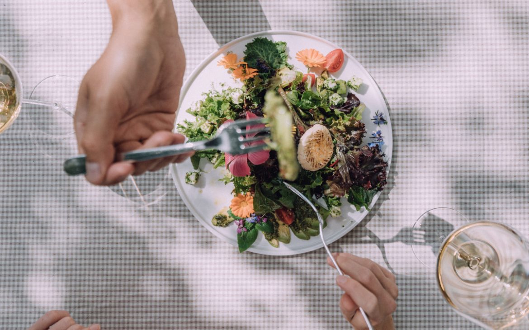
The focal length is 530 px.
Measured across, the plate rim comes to 276 mm.
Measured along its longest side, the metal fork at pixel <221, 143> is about 199 mm.
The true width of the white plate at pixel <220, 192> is 275 mm.
